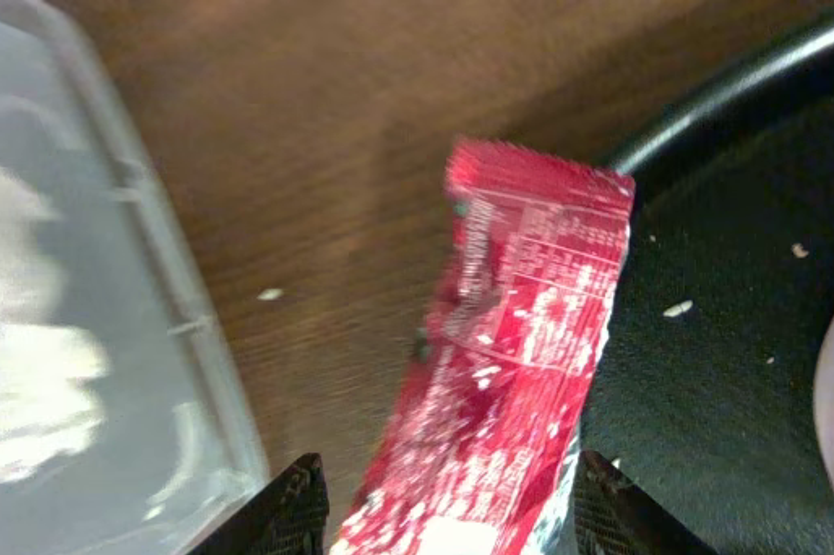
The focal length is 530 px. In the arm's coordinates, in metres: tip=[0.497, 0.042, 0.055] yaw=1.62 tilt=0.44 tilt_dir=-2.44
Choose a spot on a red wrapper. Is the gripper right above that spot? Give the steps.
Red wrapper: pixel (461, 473)
Where the gripper would land: (479, 432)
Offset right in the picture ≈ -0.003 m
Offset up in the picture ≈ -0.010 m
Picture right, in the arm's axes = (cos(yaw), sin(yaw)) = (cos(1.62), sin(1.62)) = (-0.049, 0.999)
Picture up, in the arm's axes = (-sin(yaw), cos(yaw)) = (-0.999, -0.049)
Move = offset right · picture right + offset up · picture up = -0.003 · (-0.049, 0.999) + (-0.010) · (-0.999, -0.049) = (0.010, -0.003) m
New position = tip + move = (0.497, 0.042) + (0.010, -0.003) = (0.507, 0.039) m
Distance to move = √(0.010² + (-0.003)²) = 0.010 m
Lined up (within 0.02 m)? 0.010 < 0.02, so yes
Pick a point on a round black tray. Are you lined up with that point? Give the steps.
Round black tray: pixel (812, 154)
Where the gripper would land: (479, 432)
Offset right in the picture ≈ 0.072 m
Offset up in the picture ≈ 0.065 m
Picture right, in the arm's axes = (cos(yaw), sin(yaw)) = (cos(1.62), sin(1.62)) = (-0.049, 0.999)
Picture up, in the arm's axes = (-sin(yaw), cos(yaw)) = (-0.999, -0.049)
Move = offset right · picture right + offset up · picture up = 0.072 · (-0.049, 0.999) + 0.065 · (-0.999, -0.049) = (-0.068, 0.069) m
New position = tip + move = (0.497, 0.042) + (-0.068, 0.069) = (0.429, 0.111) m
Distance to move = √((-0.068)² + 0.069²) = 0.097 m
Lined up (within 0.02 m)? 0.097 ≥ 0.02, so no
